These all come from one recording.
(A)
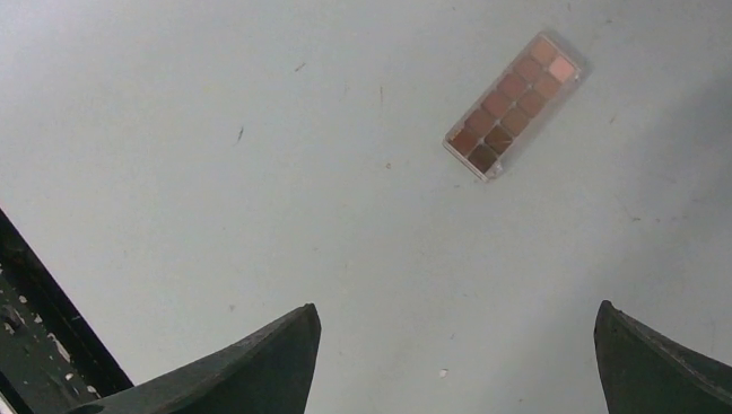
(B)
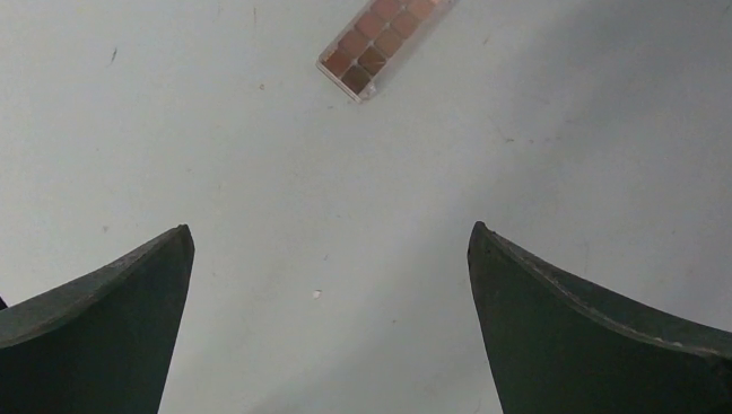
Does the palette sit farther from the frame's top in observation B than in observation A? no
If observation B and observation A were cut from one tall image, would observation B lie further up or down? down
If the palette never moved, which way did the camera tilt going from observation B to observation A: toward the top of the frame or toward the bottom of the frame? toward the top of the frame
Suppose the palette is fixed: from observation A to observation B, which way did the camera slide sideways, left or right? right
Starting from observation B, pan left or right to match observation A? left
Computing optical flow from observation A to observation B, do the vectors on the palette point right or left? left
